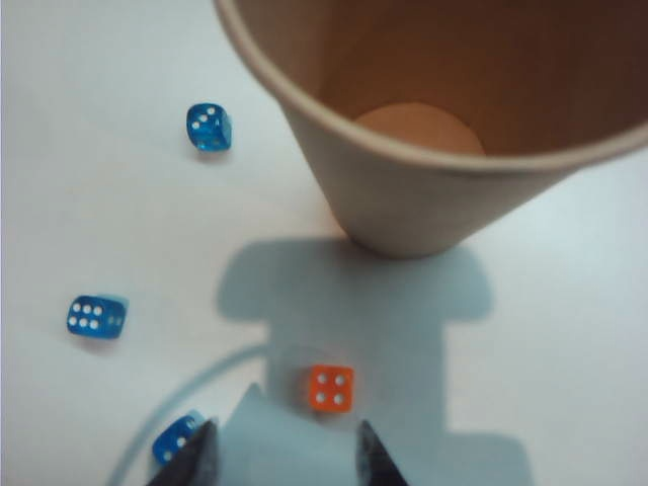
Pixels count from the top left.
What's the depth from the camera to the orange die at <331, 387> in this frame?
125 millimeters

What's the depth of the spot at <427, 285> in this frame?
142 millimeters

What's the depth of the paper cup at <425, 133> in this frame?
150 millimeters

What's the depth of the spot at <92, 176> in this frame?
157 millimeters

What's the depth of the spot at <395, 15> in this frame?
118 millimeters

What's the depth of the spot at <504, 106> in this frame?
128 millimeters

